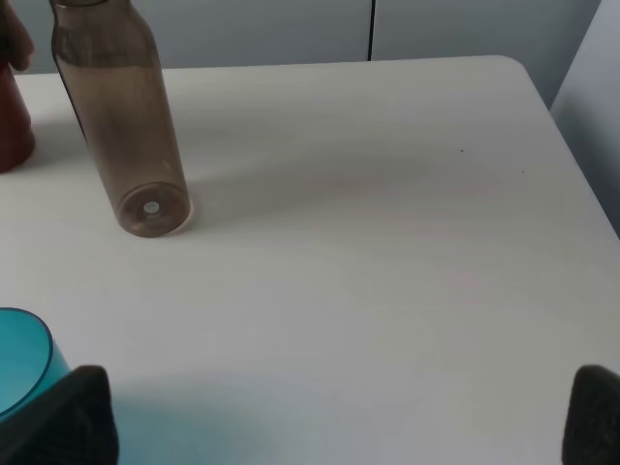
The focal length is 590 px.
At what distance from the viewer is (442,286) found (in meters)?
0.449

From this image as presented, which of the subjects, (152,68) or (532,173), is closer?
(152,68)

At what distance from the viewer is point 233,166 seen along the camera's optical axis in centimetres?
53.4

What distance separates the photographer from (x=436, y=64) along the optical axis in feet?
2.142

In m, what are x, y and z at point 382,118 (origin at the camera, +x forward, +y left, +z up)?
(0.586, -0.069, 0.114)

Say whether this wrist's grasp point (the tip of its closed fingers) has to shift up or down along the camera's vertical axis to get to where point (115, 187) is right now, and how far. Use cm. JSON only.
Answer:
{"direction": "up", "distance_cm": 6.2}

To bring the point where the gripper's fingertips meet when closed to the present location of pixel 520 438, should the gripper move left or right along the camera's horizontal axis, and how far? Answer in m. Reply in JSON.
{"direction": "right", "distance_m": 0.128}

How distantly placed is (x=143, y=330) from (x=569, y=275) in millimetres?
321

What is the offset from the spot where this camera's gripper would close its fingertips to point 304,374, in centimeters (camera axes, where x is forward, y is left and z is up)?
(27.7, 0.8, -6.5)

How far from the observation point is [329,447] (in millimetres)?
366

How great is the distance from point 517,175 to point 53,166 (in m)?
0.414

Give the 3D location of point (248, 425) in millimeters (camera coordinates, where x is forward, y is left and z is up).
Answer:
(373, 40, -121)

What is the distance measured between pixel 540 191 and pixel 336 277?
0.673 feet

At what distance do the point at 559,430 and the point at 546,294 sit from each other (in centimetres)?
10.7

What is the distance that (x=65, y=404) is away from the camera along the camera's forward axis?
109mm

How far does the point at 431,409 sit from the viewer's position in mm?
384

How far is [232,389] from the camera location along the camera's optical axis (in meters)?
0.389

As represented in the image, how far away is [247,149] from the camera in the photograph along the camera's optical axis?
550mm

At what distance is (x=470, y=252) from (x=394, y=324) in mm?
95

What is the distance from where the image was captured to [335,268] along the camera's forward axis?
17.97 inches

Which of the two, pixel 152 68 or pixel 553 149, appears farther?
pixel 553 149

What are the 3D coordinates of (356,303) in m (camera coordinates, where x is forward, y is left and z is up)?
(0.436, -0.032, -0.052)

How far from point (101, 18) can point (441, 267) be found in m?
0.292

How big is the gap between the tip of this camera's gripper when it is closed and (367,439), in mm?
270
